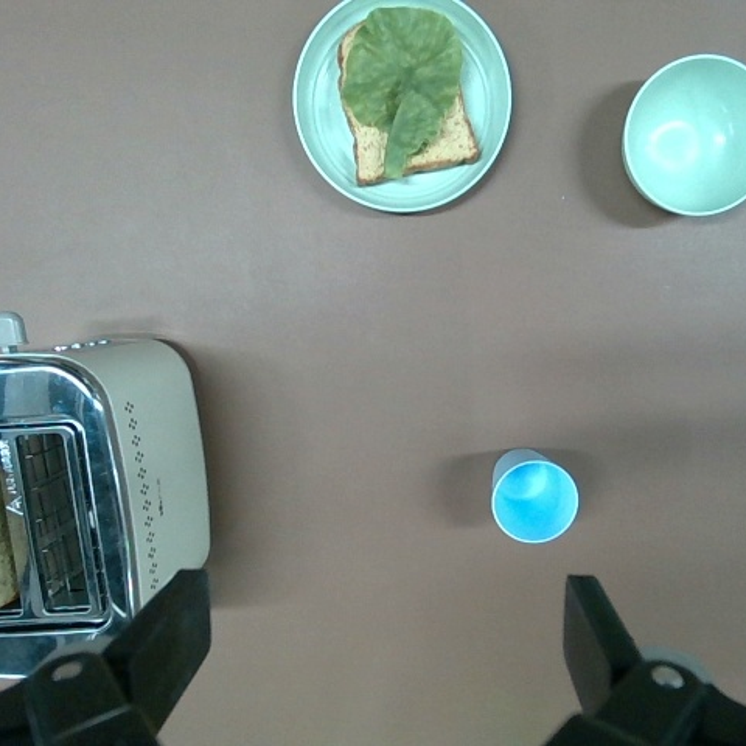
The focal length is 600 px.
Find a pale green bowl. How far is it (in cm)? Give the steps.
Location: (703, 123)
Endpoints: (701, 55), (701, 215)
Size in pixels = 215 − 55 = 160 px
True size ≈ 13.6 cm
Distance from the camera = focal length × true size ÷ size in pixels = 600 × 13.6 ÷ 160 = 51.0 cm
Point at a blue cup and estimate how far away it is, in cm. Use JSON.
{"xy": [533, 498], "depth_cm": 60.5}
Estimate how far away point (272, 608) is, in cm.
64.3
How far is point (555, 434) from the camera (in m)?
0.615
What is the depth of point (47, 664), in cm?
10.7
